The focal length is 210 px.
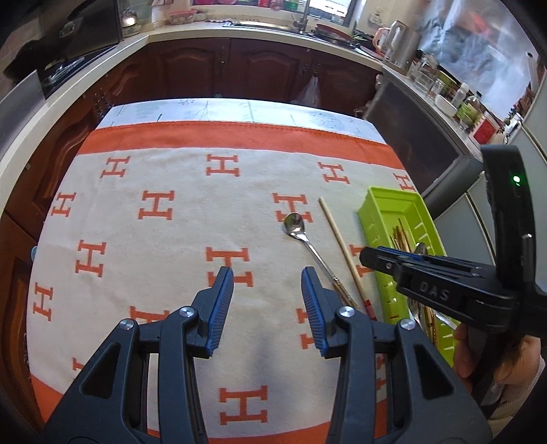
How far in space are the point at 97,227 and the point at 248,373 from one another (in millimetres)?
245

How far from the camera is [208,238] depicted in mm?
228

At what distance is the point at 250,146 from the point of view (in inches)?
12.73

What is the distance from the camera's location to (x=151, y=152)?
0.283 m

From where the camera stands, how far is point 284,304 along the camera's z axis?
20.3 cm

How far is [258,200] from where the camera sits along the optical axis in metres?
0.268

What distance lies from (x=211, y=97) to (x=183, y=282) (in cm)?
89.6

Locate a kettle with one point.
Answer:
(402, 42)

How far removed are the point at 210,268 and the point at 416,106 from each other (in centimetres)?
91.9

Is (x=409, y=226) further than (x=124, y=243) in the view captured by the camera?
Yes

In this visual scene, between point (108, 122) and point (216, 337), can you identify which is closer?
point (216, 337)

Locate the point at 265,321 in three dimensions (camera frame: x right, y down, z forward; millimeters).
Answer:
(-2, 107, 190)

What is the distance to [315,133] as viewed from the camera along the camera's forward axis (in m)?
0.378

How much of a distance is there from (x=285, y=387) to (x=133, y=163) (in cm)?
35.1

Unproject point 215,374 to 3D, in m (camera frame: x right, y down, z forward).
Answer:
(-0.050, 0.152, 0.152)

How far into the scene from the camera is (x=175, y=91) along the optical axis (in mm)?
764

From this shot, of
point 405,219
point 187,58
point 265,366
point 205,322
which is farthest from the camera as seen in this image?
point 187,58

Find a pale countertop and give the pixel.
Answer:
(239, 32)

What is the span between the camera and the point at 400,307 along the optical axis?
0.594ft
